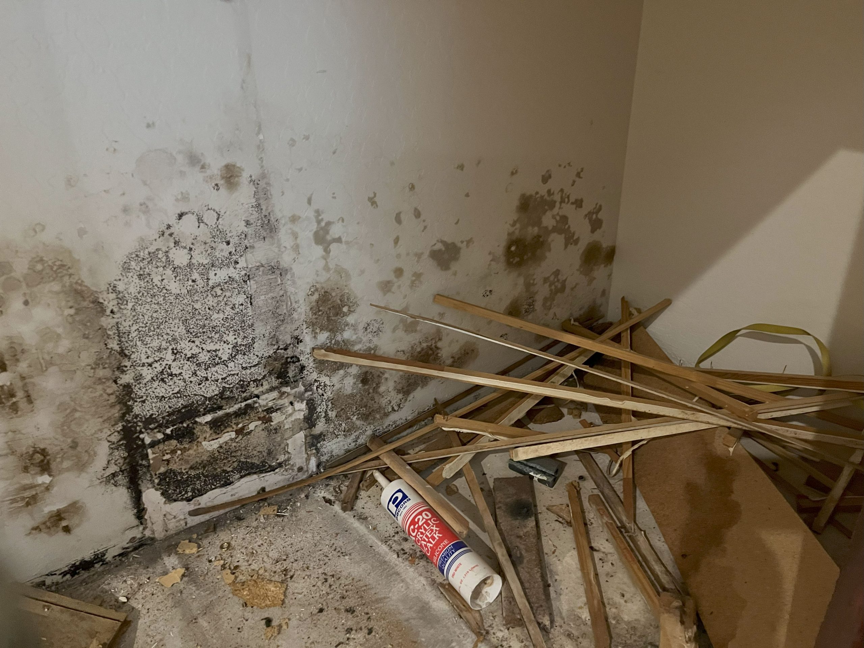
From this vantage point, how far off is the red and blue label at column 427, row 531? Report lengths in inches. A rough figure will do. It's about 43 in away.
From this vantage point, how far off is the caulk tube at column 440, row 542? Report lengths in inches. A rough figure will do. It's about 42 in away.
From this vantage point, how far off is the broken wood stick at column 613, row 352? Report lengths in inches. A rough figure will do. It's about 51 in away.
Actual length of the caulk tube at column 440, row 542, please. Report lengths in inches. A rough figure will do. It's about 11 in long.
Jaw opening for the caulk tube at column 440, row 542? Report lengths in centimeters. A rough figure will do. Maybe 5 cm.
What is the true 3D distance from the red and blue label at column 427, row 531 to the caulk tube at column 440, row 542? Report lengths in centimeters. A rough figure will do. My estimate is 3 cm.
